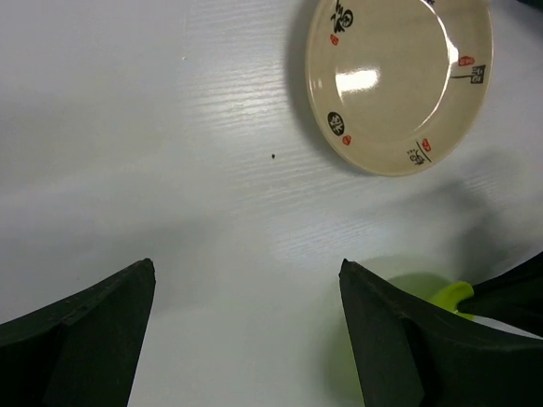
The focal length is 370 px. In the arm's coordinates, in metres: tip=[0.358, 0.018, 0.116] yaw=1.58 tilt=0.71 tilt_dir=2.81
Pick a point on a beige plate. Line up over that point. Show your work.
Beige plate: pixel (399, 69)
Where the gripper would land: (209, 220)
Gap right in the picture ~ 0.141 m
Gap up in the picture ~ 0.103 m
Picture right, in the arm's axes = (cos(yaw), sin(yaw)) = (cos(1.58), sin(1.58)) = (-0.009, 1.000)
Picture up, in the arm's axes = (-sin(yaw), cos(yaw)) = (-1.000, -0.009)
Move = gap right * picture right + gap up * picture up = 0.141 * (-0.009, 1.000) + 0.103 * (-1.000, -0.009) = (-0.104, 0.140) m
Target = tip + move = (0.358, 0.018) + (-0.104, 0.140) = (0.254, 0.158) m
Distance to move = sqrt((-0.104)**2 + 0.140**2) = 0.174 m
Lined up before the move (within 0.02 m)? 0.174 >= 0.02, so no
